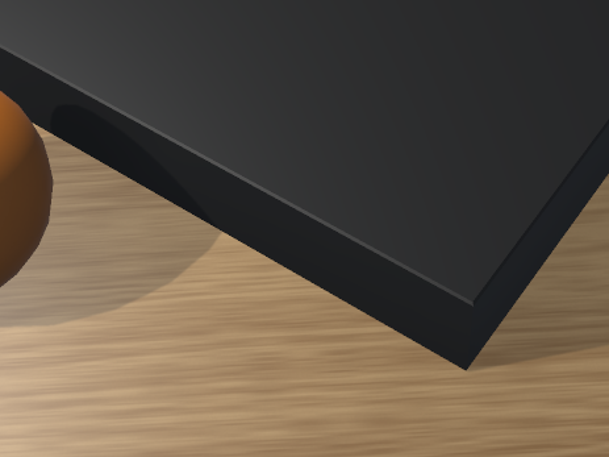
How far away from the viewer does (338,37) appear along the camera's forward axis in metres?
0.475

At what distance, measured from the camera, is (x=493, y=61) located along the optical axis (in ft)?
1.527

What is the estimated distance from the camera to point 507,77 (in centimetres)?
46.1

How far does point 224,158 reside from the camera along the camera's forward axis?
17.50 inches

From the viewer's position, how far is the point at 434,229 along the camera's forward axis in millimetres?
424

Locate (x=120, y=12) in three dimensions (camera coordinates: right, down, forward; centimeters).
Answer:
(-6.8, -8.0, 48.8)

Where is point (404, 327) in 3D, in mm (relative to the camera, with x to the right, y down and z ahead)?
(33, 33, 444)

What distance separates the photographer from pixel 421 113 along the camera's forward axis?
1.485 ft

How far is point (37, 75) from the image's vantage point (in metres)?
0.478

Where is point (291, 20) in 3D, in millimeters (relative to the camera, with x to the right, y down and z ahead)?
(-5, -76, 481)

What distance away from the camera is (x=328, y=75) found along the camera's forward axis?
1.525ft

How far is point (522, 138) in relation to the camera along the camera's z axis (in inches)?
17.50
